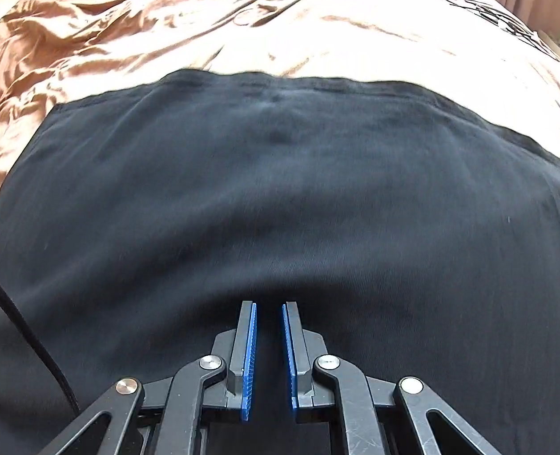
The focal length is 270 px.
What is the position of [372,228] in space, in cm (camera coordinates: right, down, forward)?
(4.2, 0.0, 12.4)

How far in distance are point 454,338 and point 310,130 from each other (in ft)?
0.437

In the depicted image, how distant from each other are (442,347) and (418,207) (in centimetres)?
6.8

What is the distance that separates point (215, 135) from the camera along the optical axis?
0.156 meters

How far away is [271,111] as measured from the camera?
0.164m

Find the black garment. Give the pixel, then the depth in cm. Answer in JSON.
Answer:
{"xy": [272, 207], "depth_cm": 13.0}

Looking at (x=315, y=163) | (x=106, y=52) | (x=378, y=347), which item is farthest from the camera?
(x=106, y=52)

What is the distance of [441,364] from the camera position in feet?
0.317

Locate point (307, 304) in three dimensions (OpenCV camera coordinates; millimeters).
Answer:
(11, 31, 113)

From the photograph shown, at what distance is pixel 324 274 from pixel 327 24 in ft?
0.898

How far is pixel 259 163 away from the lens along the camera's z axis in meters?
0.145

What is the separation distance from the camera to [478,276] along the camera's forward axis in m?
0.112

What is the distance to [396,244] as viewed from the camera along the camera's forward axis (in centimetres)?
12.0

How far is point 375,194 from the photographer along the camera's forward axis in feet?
0.433

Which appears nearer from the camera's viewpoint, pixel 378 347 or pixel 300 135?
pixel 378 347

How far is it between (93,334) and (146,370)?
0.115 feet

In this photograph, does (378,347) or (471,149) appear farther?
(471,149)

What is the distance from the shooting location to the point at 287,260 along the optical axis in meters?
0.120
